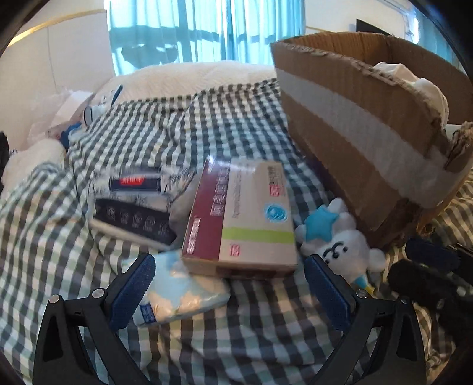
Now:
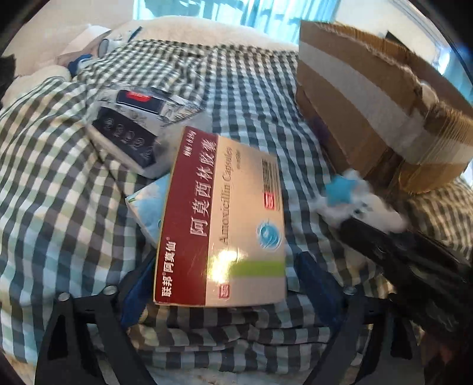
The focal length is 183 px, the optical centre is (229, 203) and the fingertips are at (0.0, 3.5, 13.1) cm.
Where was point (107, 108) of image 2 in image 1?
[103, 199]
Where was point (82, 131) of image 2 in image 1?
[78, 228]
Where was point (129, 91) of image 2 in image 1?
[120, 179]
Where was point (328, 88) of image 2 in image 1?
[322, 126]
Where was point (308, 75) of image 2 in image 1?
[295, 111]
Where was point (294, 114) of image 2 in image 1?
[291, 154]
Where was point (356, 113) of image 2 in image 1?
[359, 158]
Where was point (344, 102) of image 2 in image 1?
[344, 144]
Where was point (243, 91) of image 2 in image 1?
[232, 142]
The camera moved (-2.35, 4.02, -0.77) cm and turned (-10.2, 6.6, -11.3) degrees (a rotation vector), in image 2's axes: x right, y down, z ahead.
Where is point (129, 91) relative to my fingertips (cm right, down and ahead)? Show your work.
Match in image 1: (120, 179)
Lens distortion: too large to triangulate
Estimated depth ≈ 11.9 cm
Right of the camera ≈ -8.7 cm
Down from the camera ≈ -9.7 cm
Offset = (right, down, depth) - fingertips = (-8.7, -9.7, 11.9) - (0.0, 3.5, 13.1) = (-8.7, -13.2, -1.2) cm
Is that point where the fingertips would close? no
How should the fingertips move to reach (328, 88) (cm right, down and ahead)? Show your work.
Match in image 1: (322, 126)
Lens distortion: too large to triangulate
Estimated depth ≈ 13.9 cm
Right of the camera ≈ 10.2 cm
Down from the camera ≈ -11.7 cm
Offset = (right, down, depth) - fingertips = (10.2, -11.7, 13.9) - (0.0, 3.5, 13.1) = (10.2, -15.2, 0.8) cm
Is that point where the fingertips would close? no
